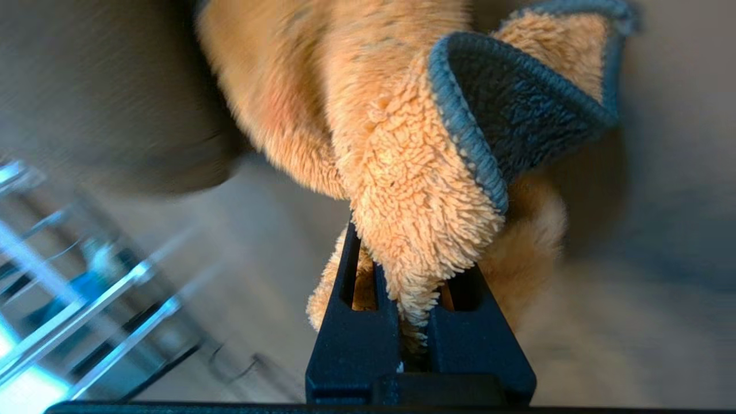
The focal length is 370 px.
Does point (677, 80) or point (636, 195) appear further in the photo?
point (636, 195)

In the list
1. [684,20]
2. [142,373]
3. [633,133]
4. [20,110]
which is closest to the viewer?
[684,20]

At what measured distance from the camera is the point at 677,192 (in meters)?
0.123

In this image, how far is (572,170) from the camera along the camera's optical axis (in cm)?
14.1

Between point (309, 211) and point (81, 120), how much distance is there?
14.3 cm

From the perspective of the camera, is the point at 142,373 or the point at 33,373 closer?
the point at 33,373

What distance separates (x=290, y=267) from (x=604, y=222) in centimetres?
27.7

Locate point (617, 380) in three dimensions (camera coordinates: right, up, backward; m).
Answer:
(0.139, -0.095, -0.203)

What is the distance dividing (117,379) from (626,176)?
211.9 cm

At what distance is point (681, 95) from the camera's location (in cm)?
10.5

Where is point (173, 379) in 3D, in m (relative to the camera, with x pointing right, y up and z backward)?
(-0.998, -0.867, -1.883)

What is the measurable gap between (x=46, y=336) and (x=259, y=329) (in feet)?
1.971

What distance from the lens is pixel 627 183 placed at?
0.430ft

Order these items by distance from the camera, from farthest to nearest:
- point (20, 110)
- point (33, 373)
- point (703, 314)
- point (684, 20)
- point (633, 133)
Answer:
point (33, 373)
point (20, 110)
point (703, 314)
point (633, 133)
point (684, 20)

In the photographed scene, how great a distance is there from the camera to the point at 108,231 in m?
1.020

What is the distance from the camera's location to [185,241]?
55.8cm

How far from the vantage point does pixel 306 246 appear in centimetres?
31.4

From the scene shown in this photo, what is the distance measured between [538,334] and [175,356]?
2.029m

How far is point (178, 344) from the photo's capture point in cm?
185.8

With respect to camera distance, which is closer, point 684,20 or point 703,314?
point 684,20

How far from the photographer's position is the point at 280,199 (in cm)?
28.6

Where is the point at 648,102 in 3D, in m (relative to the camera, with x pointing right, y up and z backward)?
(0.086, 0.033, -0.111)

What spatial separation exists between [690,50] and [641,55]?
11 mm
